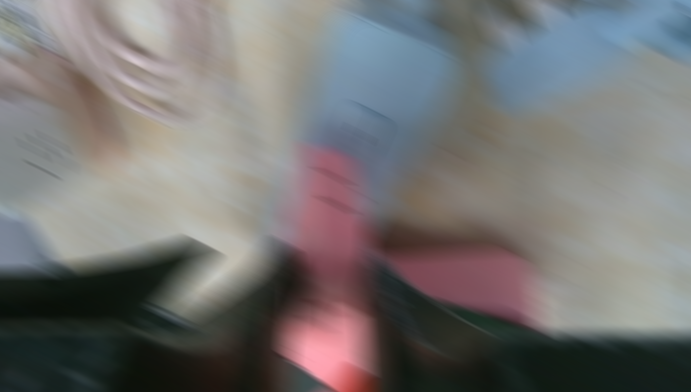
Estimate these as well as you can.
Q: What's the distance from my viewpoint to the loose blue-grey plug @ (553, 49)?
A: Close to 10.5 cm.
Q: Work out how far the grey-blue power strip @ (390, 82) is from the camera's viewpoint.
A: Somewhere near 13.0 cm.
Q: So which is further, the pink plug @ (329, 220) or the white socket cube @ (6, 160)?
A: The white socket cube is deeper.
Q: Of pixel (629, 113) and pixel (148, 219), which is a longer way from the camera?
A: Pixel (148, 219) is the more distant one.
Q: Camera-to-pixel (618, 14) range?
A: About 10.0 cm.
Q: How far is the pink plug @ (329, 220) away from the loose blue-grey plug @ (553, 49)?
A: My estimate is 7.7 cm.
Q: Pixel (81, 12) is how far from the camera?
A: Maybe 21.7 cm.
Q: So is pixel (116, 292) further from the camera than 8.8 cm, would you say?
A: Yes.
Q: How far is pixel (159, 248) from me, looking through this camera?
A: Roughly 35.9 cm.
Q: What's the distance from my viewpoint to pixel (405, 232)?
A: About 20.5 cm.
